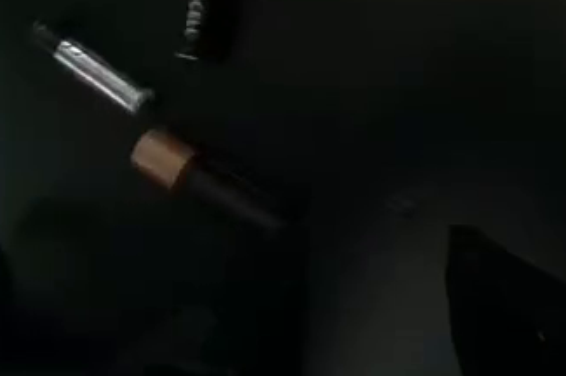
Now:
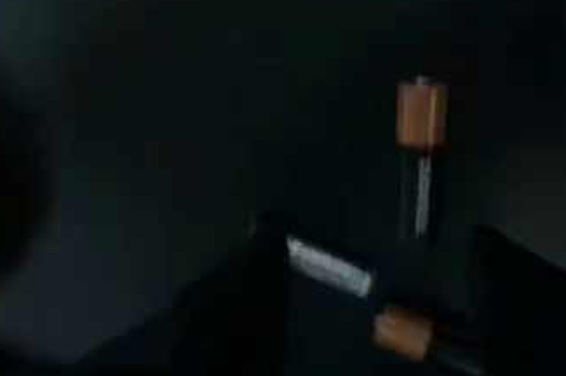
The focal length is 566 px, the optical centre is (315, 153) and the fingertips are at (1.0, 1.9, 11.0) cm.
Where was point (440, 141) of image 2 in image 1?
out of view
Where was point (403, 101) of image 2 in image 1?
out of view
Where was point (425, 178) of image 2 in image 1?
out of view
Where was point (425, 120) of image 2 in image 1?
out of view
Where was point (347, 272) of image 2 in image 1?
[114, 83]
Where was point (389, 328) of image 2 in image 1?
[144, 152]
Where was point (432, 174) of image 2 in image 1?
out of view
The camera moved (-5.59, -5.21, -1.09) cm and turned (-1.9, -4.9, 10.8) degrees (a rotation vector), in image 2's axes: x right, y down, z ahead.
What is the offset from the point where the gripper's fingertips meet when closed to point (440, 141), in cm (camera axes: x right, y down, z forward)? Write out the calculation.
Same point in image 1: out of view, so can't triangulate
Depth ≈ 15.5 cm
Right of the camera = (x - centre x) * depth / focal length = (440 - 315) * 15.5 / 566 = 3.4 cm
Down from the camera = (y - centre y) * depth / focal length = (141 - 153) * 15.5 / 566 = -0.3 cm
From the fingertips = (right, down, depth) - fingertips = (3.4, -0.3, 15.5) - (1.0, 1.9, 11.0) = (2.4, -2.2, 4.5) cm
If I closed now, would that point be between the fingertips? no
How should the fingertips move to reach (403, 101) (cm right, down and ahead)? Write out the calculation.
Same point in image 1: out of view, so can't triangulate
Depth ≈ 15.2 cm
Right of the camera = (x - centre x) * depth / focal length = (403 - 315) * 15.2 / 566 = 2.4 cm
Down from the camera = (y - centre y) * depth / focal length = (101 - 153) * 15.2 / 566 = -1.4 cm
From the fingertips = (right, down, depth) - fingertips = (2.4, -1.4, 15.2) - (1.0, 1.9, 11.0) = (1.4, -3.3, 4.2) cm
If I closed now, would that point be between the fingertips? no
